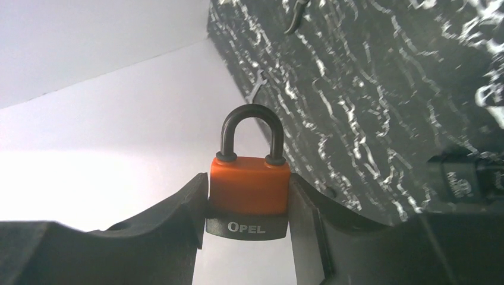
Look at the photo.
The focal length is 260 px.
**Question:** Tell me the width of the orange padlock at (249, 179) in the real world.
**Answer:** Around 0.040 m.

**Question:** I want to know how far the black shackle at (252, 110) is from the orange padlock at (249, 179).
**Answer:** Around 0.035 m.

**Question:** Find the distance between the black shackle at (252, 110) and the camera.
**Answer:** Around 0.131 m.

